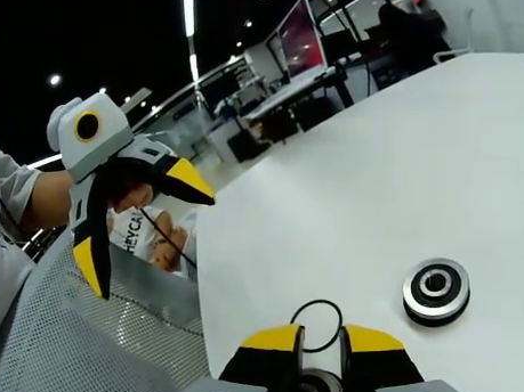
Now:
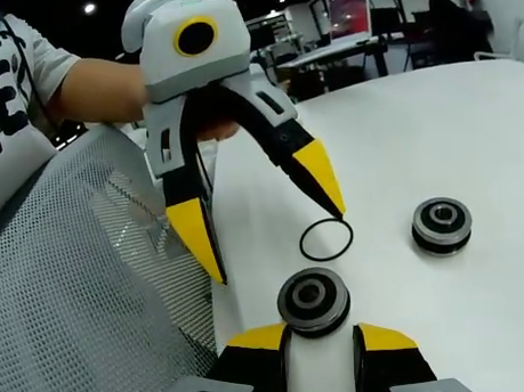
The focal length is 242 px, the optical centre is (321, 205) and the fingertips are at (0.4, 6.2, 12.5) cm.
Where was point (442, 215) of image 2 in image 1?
[434, 286]
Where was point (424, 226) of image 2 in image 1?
[416, 301]
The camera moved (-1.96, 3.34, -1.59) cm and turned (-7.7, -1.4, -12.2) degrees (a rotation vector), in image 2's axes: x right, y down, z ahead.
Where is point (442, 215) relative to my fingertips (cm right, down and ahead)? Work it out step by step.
Match in image 1: (434, 286)
Lens distortion: too large to triangulate
Depth by eye ≈ 14.6 cm
Right of the camera ≈ 8.0 cm
Down from the camera ≈ 0.7 cm
From the fingertips = (right, down, depth) - fingertips = (8.0, 0.7, 14.6) - (0.4, 6.2, 12.5) = (7.6, -5.5, 2.1) cm
Between the fingers? no
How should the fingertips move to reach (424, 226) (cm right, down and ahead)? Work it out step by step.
Match in image 1: (416, 301)
Lens distortion: too large to triangulate
Depth by eye ≈ 14.4 cm
Right of the camera ≈ 6.5 cm
Down from the camera ≈ 1.3 cm
From the fingertips = (right, down, depth) - fingertips = (6.5, 1.3, 14.4) - (0.4, 6.2, 12.5) = (6.1, -4.9, 1.9) cm
Between the fingers? no
